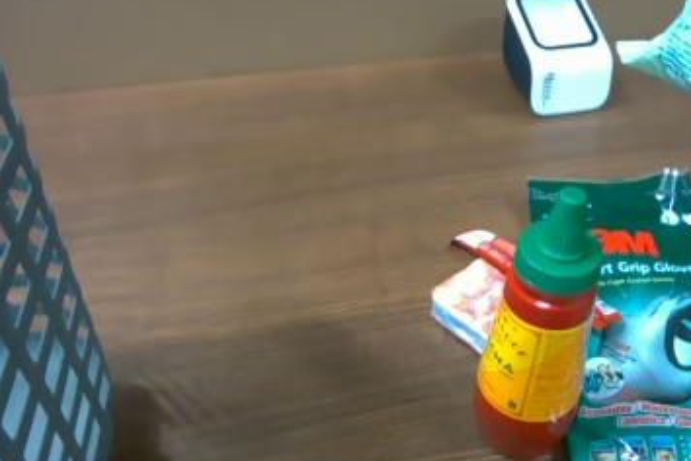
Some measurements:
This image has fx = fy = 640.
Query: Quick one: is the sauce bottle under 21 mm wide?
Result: no
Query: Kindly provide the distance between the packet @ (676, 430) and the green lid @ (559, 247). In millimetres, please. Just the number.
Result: 166
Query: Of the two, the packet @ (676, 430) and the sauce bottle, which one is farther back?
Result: packet
